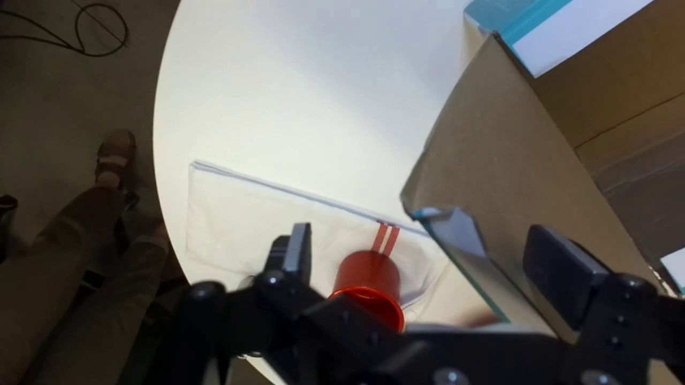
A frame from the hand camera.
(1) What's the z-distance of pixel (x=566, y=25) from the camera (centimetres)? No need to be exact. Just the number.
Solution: 22
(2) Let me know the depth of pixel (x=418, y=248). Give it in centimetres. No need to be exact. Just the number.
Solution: 48
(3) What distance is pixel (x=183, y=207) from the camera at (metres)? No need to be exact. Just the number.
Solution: 0.53
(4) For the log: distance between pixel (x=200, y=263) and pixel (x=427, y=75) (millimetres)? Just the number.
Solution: 406
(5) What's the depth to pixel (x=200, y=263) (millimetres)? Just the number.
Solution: 573
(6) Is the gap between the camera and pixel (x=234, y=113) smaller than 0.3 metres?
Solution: no
